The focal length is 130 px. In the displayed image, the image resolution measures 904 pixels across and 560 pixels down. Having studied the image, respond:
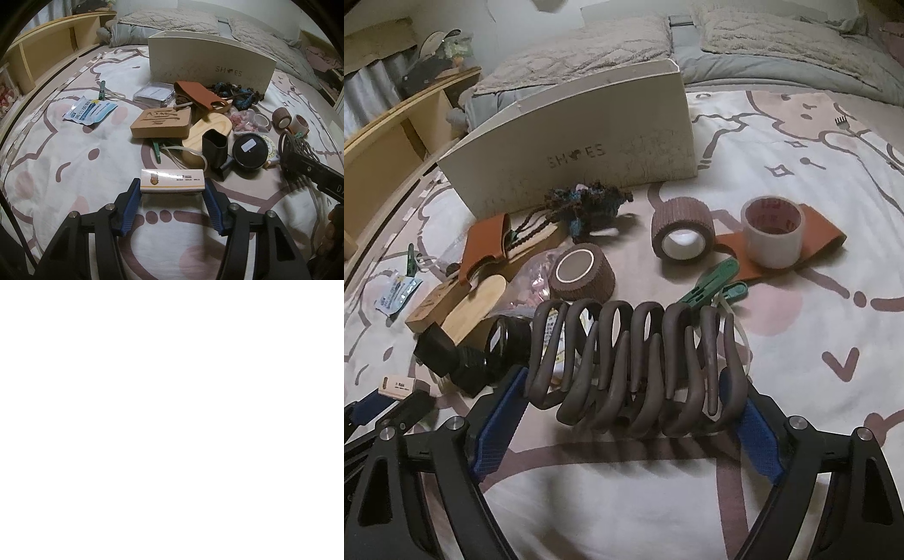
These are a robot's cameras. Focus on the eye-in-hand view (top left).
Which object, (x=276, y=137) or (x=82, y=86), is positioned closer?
(x=276, y=137)

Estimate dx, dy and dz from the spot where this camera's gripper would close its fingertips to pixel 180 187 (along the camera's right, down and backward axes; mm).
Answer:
(8, -3, 26)

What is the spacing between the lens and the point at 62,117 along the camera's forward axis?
19.1 cm

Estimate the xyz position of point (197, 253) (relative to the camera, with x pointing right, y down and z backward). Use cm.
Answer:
(2.5, 9.7, -9.1)

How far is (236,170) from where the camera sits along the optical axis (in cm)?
15.2

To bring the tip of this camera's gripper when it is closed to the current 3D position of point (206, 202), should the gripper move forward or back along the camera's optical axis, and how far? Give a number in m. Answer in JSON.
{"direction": "back", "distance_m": 0.027}

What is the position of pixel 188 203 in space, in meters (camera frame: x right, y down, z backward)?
(0.018, 0.056, -0.124)

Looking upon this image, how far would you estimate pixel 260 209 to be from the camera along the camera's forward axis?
115mm

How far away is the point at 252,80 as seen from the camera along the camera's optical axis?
246mm

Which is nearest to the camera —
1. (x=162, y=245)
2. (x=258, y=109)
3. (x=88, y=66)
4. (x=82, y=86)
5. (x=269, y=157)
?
(x=162, y=245)

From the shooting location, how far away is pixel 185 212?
0.12 m

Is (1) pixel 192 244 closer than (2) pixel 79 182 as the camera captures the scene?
Yes

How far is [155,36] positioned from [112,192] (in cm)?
36.8

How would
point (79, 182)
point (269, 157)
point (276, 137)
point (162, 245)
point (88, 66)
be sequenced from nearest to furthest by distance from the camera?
point (162, 245) < point (79, 182) < point (269, 157) < point (276, 137) < point (88, 66)

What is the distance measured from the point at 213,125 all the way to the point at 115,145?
135mm

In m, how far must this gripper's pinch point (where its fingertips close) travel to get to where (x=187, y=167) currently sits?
0.03

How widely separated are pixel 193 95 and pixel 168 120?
6.7 cm

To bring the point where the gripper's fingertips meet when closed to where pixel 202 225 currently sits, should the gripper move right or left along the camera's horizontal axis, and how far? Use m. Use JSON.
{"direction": "right", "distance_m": 0.031}

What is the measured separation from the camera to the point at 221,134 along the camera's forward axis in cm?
12.5

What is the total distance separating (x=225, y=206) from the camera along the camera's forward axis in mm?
76

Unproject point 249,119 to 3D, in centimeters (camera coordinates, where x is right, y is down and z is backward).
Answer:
(12.6, -4.6, -18.0)

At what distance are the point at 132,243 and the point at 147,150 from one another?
10.8 cm

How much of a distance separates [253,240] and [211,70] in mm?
311

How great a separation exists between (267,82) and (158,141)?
0.31m

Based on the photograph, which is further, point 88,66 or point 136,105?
point 88,66

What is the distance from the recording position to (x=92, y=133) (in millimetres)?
177

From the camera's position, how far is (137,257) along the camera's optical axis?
0.09m
